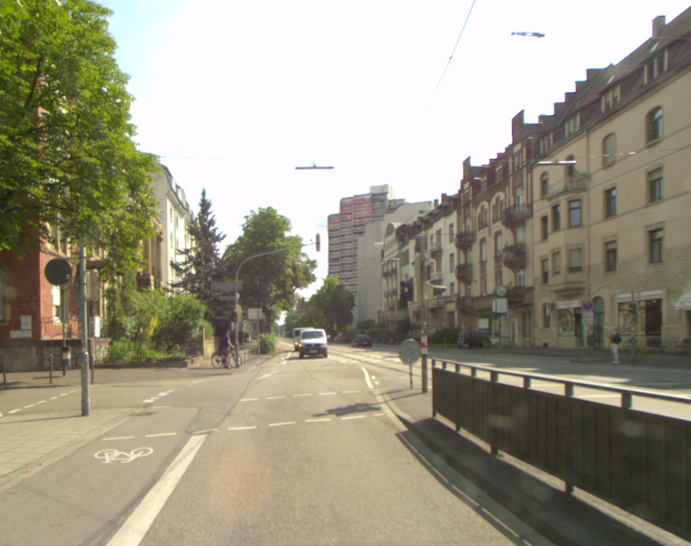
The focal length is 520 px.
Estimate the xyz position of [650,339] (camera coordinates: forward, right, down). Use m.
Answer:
(32.97, 17.27, 4.11)

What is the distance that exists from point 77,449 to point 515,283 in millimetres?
46076

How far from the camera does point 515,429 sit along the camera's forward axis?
17.5 ft

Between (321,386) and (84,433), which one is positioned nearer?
(84,433)

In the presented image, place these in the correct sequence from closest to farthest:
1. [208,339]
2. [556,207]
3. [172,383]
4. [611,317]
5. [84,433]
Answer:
1. [84,433]
2. [172,383]
3. [208,339]
4. [611,317]
5. [556,207]

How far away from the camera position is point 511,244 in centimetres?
5060

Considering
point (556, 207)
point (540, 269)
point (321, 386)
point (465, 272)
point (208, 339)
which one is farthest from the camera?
point (465, 272)

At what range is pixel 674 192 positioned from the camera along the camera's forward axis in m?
32.2

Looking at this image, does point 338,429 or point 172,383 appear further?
point 172,383

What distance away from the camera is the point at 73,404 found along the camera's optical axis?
11.9 m

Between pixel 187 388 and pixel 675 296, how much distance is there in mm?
27707

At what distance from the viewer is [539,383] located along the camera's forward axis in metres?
16.3

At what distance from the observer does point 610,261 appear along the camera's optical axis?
123 feet

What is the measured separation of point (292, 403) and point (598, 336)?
104 ft

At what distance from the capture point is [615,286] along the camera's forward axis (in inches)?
1429

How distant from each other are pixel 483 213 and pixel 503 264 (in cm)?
736

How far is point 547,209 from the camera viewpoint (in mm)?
44855

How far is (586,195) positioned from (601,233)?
3091 millimetres

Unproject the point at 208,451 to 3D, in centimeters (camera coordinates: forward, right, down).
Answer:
(725, -206, 266)

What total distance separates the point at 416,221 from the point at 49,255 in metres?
66.5

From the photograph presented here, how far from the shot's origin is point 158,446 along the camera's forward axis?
25.1 ft

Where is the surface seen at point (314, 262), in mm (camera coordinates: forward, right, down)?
(69034, -4558, -1133)

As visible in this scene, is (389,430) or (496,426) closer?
(496,426)
